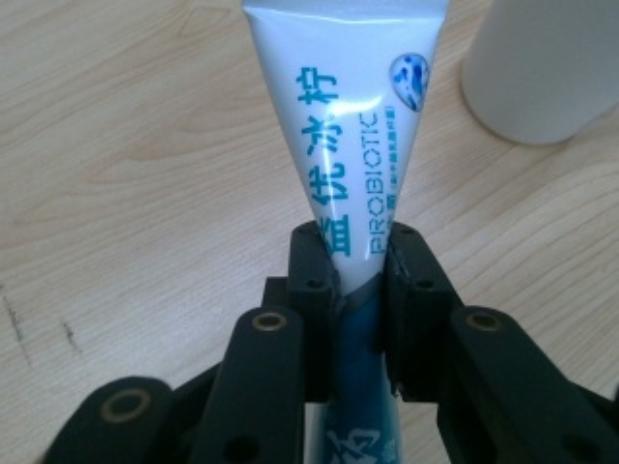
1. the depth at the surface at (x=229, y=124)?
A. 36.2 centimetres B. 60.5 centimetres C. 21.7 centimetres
C.
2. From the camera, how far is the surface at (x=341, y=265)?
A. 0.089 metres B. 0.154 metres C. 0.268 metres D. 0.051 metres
A.
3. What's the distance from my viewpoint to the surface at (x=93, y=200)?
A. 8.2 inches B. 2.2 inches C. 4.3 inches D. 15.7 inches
A.
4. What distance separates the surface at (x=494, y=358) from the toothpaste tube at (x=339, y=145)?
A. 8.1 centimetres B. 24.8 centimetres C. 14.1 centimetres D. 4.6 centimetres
D.
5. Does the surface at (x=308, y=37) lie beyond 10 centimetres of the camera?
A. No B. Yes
A.
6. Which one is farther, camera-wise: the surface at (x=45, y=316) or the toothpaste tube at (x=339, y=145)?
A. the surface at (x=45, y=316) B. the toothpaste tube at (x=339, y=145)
A.
